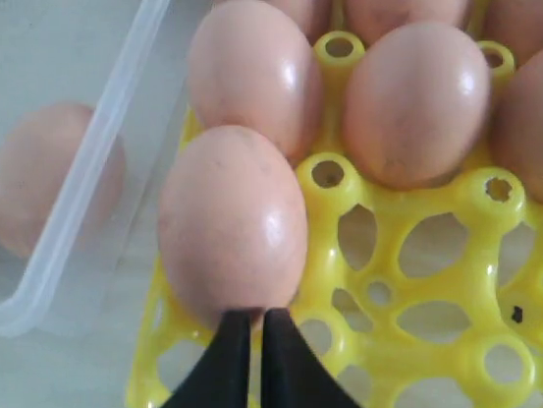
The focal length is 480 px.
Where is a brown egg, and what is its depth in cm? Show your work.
Position in the image: (418, 88)
Edges: (352, 73), (477, 136)
Size in pixels = sqrt((477 - 352)^2 + (136 - 73)^2) = 140 px
True size: about 4.1 cm
Distance from the camera = focal length * true size / size in pixels = 480 * 4.1 / 140 = 14.1 cm
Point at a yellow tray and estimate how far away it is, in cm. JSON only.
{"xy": [407, 317], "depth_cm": 15.9}
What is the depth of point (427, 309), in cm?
15.8
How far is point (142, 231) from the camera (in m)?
0.198
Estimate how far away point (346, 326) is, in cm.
14.2
